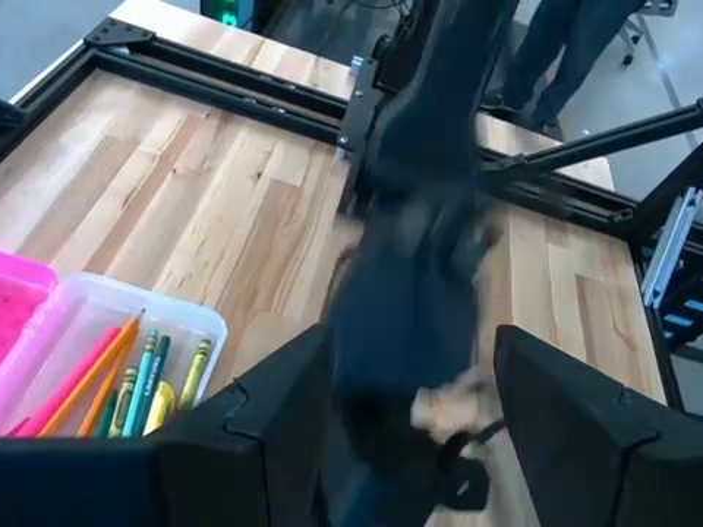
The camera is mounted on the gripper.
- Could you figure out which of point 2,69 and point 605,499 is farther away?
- Point 2,69
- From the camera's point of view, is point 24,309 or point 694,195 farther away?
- Point 694,195
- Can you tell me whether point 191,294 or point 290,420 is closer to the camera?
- Point 290,420
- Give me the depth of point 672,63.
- 3.293 metres
